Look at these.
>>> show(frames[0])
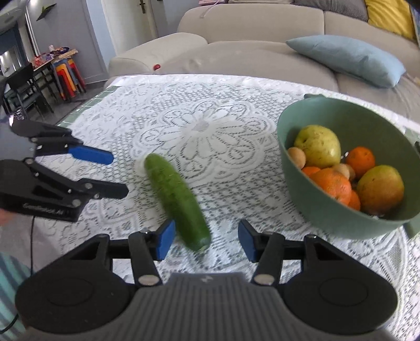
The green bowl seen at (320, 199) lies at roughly 13.3 centimetres from the camera.
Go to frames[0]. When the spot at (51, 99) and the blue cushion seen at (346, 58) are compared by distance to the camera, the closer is the blue cushion seen at (346, 58).
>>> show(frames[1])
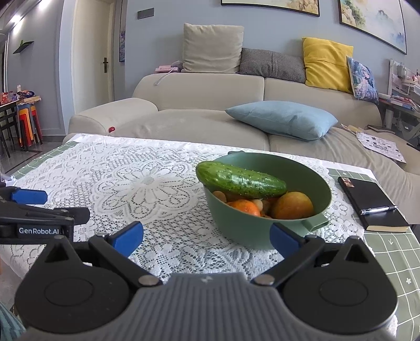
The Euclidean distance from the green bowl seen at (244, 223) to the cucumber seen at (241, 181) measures 6.1 centimetres.
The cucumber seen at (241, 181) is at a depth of 25.3 centimetres.
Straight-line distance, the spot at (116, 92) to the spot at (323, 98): 289.3 centimetres.
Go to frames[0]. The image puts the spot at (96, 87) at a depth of 217.5 centimetres.
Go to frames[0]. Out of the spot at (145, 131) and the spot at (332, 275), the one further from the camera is the spot at (145, 131).
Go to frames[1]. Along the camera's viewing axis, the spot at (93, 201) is 34.7 centimetres out.
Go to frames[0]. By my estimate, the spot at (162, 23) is 220.0 centimetres from the camera.
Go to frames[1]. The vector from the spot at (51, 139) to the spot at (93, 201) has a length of 259.0 centimetres.
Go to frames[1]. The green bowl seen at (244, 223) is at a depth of 21.4 centimetres.
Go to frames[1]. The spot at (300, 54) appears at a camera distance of 117.0 centimetres.
